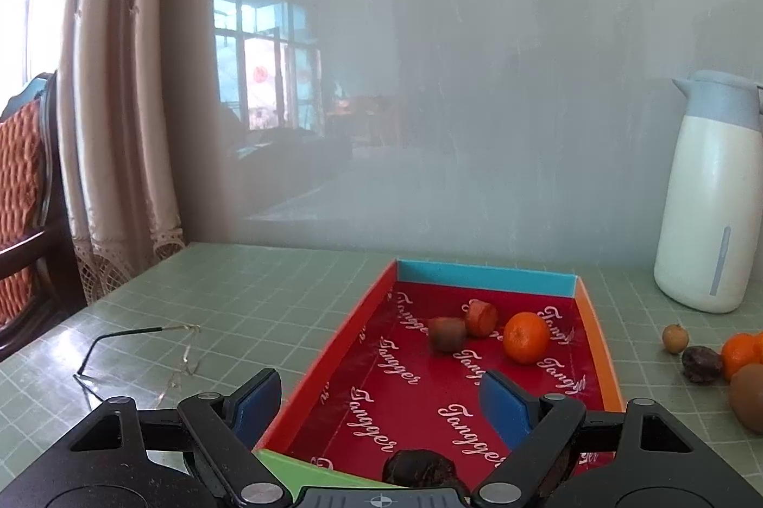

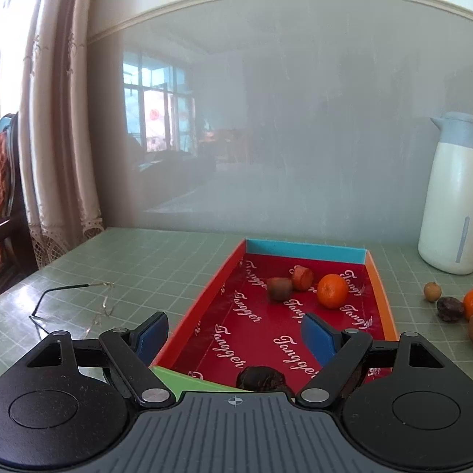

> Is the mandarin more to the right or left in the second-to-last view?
Right.
